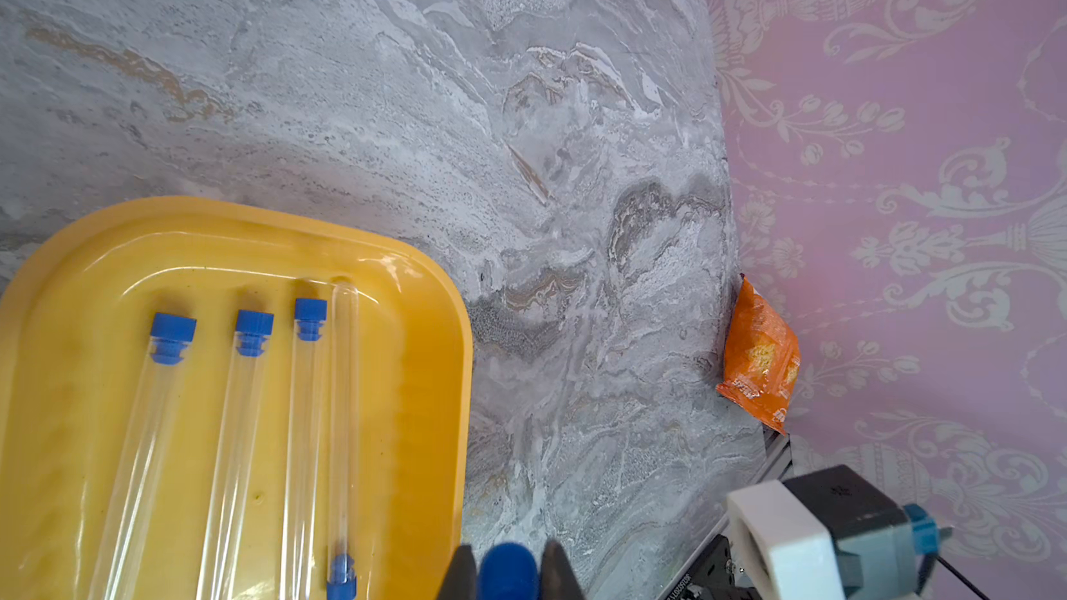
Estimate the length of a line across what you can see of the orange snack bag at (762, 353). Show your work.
Real size ≈ 9.3 cm
Edges: (725, 345), (800, 362)
Apparent size = √((800 − 725)² + (362 − 345)²) = 77 px
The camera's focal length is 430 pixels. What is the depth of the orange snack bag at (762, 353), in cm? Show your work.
Depth = focal length × real size / apparent size = 430 × 9.3 / 77 = 51.9 cm
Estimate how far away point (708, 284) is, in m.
0.49
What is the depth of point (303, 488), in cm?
23.0
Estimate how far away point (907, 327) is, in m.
0.50
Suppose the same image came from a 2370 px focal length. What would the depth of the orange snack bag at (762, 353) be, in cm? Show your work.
Depth = focal length × real size / apparent size = 2370 × 9.3 / 77 = 286.2 cm
